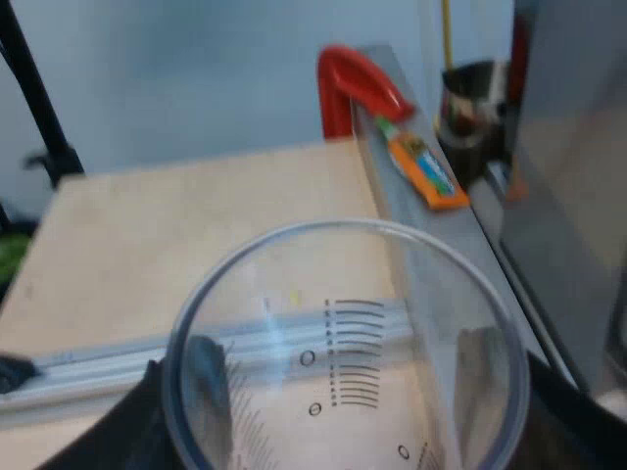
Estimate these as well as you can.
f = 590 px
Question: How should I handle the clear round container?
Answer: Grip it gently around its sides and keep it level, in case it's breakable.

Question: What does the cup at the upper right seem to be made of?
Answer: It seems to be made of shiny metal.

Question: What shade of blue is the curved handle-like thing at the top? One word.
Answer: Red

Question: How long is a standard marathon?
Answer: About 42.2 km

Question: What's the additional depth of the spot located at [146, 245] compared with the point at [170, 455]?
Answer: 37.9 centimetres

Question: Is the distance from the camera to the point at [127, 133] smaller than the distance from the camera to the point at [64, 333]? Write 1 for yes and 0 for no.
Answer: 0

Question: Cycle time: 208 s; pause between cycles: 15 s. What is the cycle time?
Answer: The cycle time is 208 s.

